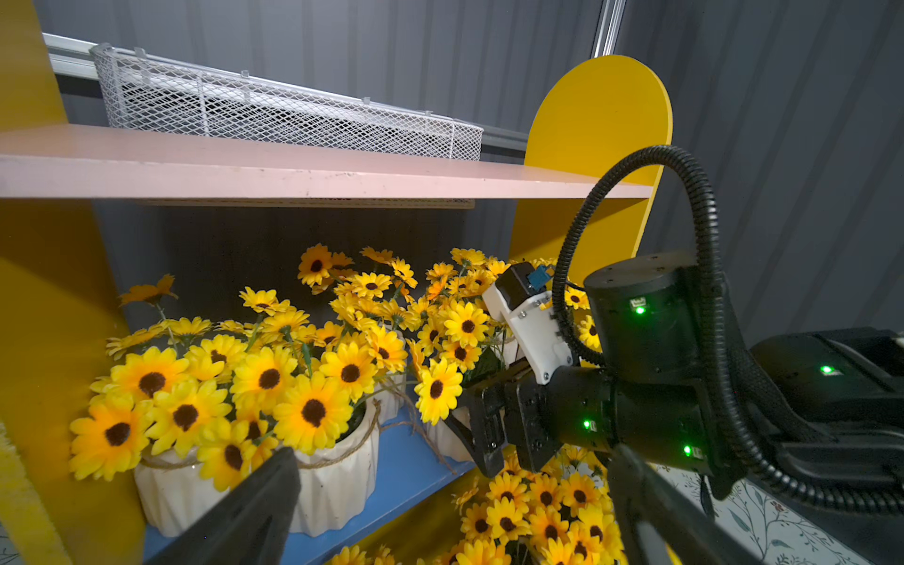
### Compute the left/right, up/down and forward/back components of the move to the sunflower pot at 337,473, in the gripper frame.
8.6cm left, 13.9cm down, 8.9cm forward.

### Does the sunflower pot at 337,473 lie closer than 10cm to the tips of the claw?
Nope.

